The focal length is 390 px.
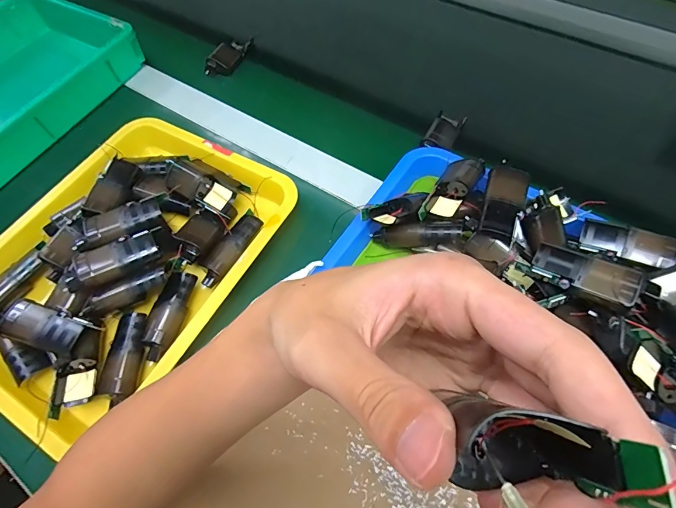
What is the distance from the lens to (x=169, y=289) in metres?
0.398

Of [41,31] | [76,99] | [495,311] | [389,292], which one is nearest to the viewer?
[495,311]

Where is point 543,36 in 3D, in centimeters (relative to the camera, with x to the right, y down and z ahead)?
(49.0, -51.8, 92.8)

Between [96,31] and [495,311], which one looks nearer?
[495,311]

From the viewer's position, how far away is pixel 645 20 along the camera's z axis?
712 millimetres

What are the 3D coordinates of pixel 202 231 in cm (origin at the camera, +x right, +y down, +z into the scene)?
(-14.5, -2.4, 41.7)

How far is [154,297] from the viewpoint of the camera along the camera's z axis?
15.75 inches

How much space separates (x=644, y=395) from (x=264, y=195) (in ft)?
1.277

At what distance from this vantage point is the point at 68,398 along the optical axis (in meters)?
0.353

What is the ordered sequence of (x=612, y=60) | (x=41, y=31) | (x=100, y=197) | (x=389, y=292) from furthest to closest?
(x=612, y=60)
(x=41, y=31)
(x=100, y=197)
(x=389, y=292)

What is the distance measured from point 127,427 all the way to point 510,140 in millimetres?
1077

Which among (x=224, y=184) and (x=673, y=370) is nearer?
(x=673, y=370)

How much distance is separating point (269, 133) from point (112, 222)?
21.9 centimetres

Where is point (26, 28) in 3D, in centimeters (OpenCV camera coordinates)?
(-49.7, -35.9, 62.1)

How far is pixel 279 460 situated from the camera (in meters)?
0.330

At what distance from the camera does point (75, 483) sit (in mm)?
242

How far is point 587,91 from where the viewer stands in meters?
0.892

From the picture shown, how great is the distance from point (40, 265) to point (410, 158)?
0.421m

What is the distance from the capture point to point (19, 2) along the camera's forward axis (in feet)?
1.977

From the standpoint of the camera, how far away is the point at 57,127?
0.530m

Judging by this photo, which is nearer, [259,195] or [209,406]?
[209,406]

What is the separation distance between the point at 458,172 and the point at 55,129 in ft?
1.736

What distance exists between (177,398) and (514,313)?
0.188 meters
